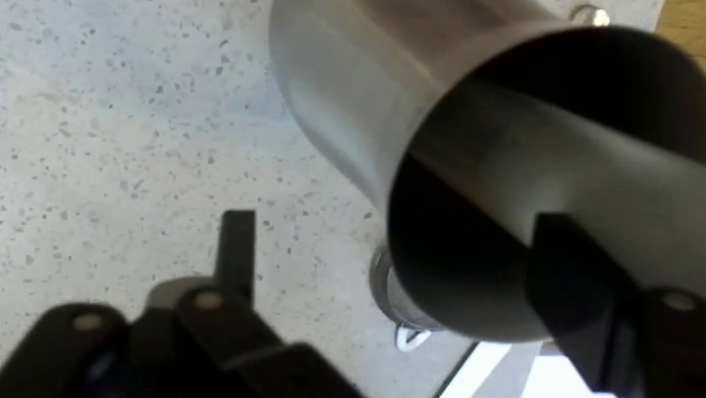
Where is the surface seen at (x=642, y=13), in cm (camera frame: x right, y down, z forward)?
(12.6, -8.2, 34.5)

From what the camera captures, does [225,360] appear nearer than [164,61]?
Yes

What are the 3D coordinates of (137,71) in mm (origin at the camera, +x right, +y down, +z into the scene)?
(-88, -52, 293)

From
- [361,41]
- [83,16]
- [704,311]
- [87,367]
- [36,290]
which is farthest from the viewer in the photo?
[36,290]

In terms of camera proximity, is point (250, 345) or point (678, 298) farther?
point (678, 298)

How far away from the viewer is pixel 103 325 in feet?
0.360

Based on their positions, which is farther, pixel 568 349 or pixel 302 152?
pixel 302 152

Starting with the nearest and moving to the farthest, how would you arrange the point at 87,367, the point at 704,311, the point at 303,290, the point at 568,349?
the point at 87,367, the point at 704,311, the point at 568,349, the point at 303,290

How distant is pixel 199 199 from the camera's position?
1.077ft

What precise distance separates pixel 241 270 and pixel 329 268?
23.3 centimetres

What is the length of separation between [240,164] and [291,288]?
0.241 ft

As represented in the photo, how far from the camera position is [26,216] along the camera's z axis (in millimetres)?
308

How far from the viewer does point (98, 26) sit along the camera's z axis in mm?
280

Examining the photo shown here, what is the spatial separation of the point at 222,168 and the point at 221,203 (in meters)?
0.017

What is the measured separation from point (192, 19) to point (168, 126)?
47mm

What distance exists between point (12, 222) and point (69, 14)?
0.096 metres

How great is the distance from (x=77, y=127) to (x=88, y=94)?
0.050 feet

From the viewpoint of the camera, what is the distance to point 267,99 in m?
0.315

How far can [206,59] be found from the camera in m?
0.299

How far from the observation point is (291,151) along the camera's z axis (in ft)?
1.081

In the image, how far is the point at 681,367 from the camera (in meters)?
0.105

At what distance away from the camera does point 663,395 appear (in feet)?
0.325

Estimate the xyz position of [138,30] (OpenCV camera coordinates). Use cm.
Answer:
(-8.6, -6.7, 28.5)
